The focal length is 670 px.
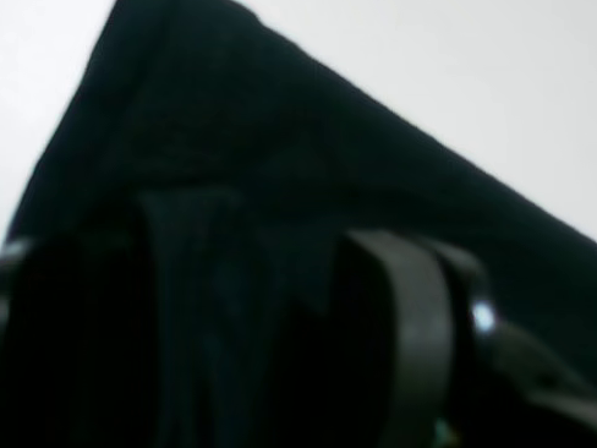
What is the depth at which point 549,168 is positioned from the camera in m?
0.172

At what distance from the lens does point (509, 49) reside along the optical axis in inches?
6.86

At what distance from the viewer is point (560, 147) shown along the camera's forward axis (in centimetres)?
17.5

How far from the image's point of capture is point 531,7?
7.10 inches

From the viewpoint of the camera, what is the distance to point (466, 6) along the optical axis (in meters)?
0.171

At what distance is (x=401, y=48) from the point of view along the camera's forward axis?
0.159 meters

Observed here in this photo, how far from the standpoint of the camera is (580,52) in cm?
18.5

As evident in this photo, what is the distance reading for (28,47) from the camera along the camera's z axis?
122 millimetres

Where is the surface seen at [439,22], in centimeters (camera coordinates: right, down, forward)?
(3.1, -4.5, 16.6)

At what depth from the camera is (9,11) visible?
0.399 feet
